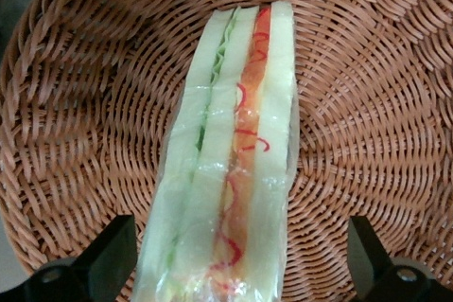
In this photo, the way the sandwich at (228, 165) must go, left or right, to reach the basket at (421, 110) is right.
The answer for where the basket at (421, 110) is vertically in the image relative to the sandwich at (228, 165) is up.
Pushing the sandwich at (228, 165) to the basket at (421, 110) moves it, in depth from the camera, farther
